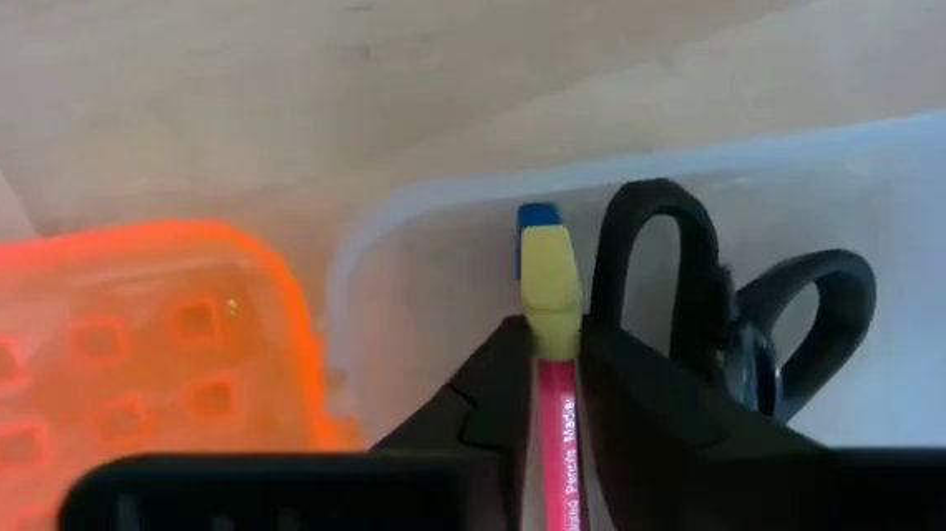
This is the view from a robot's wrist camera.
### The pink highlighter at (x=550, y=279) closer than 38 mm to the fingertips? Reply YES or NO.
YES.

